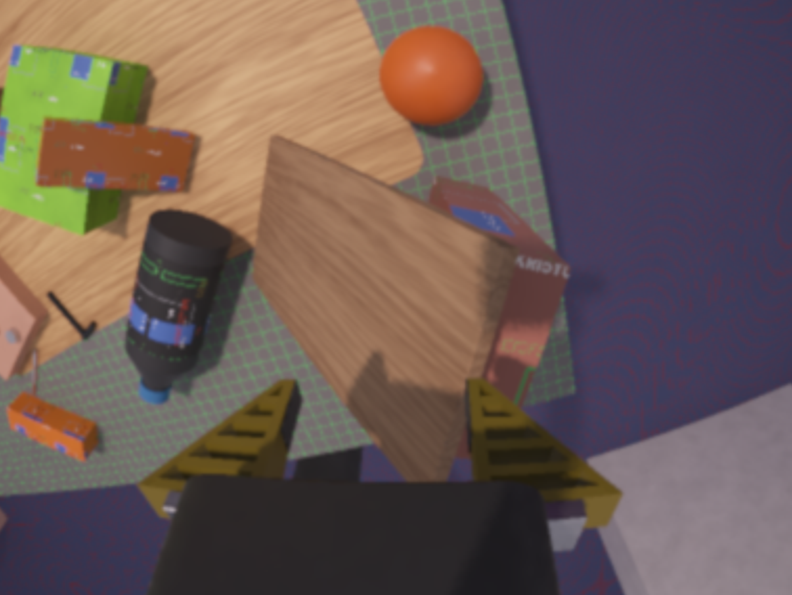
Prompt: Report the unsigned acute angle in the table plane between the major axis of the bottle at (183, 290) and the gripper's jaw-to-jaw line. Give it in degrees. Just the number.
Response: 64

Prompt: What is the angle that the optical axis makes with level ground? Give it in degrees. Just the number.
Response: 68

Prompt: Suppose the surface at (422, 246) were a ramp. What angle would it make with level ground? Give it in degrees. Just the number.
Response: 58

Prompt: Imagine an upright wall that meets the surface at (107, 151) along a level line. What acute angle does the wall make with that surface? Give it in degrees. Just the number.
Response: 44

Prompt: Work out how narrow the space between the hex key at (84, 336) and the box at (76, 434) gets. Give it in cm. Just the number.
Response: 11

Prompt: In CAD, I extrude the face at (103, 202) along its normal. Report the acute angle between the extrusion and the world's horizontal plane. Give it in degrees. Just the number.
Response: 0

